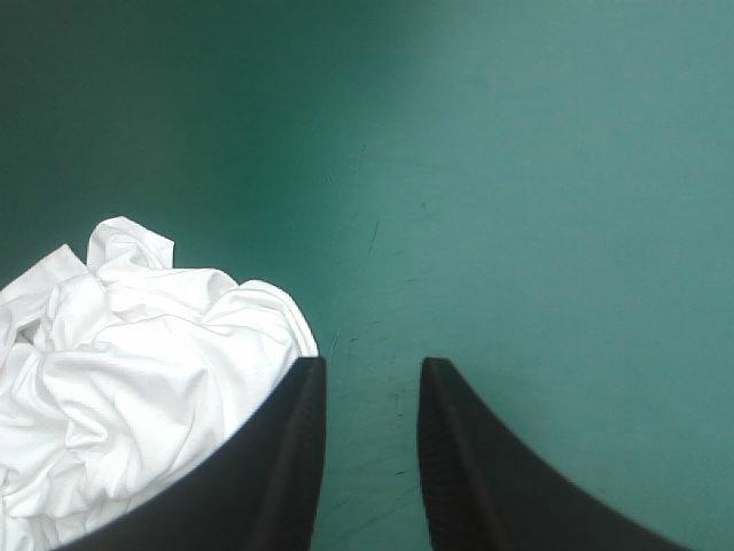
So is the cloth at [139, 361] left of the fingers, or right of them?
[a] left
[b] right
[a] left
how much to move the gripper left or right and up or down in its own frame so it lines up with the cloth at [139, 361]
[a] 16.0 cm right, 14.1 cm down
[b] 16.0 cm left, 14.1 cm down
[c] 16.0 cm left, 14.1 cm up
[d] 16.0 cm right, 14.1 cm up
[b] 16.0 cm left, 14.1 cm down
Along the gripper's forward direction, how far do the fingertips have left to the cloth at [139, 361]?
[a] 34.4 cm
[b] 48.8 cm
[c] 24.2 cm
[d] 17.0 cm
[c] 24.2 cm
